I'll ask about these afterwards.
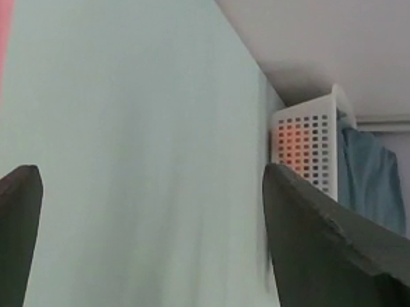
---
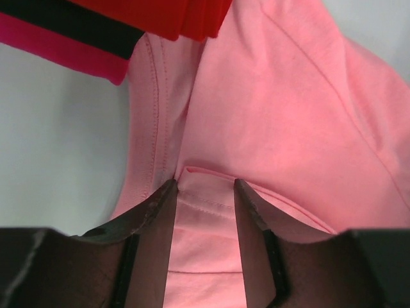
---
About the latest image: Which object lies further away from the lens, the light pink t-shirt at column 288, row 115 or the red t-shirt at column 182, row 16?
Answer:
The light pink t-shirt.
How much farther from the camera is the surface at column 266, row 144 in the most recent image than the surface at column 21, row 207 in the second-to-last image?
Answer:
0.031 metres.
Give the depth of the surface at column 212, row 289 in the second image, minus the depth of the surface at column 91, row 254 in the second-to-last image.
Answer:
-0.215 metres.
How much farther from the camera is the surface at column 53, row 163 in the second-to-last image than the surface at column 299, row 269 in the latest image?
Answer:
0.290 metres.
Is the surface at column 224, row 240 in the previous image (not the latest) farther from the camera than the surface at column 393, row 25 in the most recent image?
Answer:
Yes.
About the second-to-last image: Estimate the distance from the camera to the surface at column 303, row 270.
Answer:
Approx. 0.115 metres.
